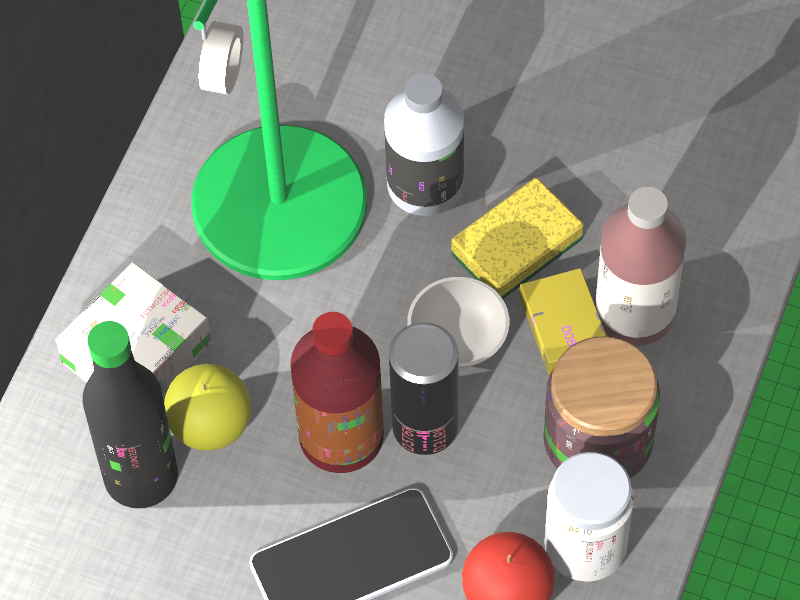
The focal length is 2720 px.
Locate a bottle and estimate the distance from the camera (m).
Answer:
(127, 421), 2.037 m

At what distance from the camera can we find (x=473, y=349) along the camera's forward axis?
2.223 metres

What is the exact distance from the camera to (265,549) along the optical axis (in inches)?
84.11

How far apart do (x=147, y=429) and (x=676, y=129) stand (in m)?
0.560

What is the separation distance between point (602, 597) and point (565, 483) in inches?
4.90

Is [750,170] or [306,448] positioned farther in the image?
[750,170]

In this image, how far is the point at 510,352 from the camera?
7.301 ft

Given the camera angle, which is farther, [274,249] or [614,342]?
[274,249]

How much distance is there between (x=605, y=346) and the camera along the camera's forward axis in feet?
6.922

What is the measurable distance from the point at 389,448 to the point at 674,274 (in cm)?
26.7

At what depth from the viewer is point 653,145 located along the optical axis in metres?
2.318

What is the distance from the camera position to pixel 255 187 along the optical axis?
7.510ft

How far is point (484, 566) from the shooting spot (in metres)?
2.068

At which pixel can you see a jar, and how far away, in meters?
[588, 516], 2.033 meters

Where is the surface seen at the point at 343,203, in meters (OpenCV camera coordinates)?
(-0.047, -0.081, 2.280)

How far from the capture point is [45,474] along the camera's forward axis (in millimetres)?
2180

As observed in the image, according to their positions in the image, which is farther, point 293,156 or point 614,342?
point 293,156

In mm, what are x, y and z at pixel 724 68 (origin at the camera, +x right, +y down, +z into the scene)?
(280, -200, 2354)

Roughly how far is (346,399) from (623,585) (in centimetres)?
26.7
